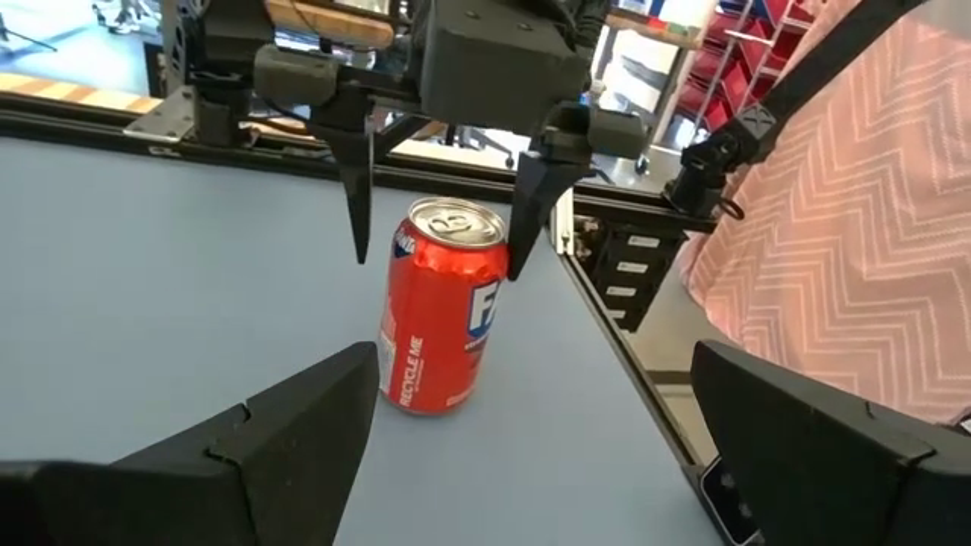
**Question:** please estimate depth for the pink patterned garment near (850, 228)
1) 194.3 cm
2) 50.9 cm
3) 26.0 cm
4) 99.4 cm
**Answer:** 1

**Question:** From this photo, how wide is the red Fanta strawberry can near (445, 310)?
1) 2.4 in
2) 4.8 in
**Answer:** 1

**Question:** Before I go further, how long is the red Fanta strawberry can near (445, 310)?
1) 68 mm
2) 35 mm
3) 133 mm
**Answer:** 3

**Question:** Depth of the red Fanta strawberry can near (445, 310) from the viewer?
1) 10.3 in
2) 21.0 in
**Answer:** 1

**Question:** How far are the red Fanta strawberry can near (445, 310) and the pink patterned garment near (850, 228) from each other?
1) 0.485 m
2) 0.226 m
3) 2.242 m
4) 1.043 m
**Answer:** 3

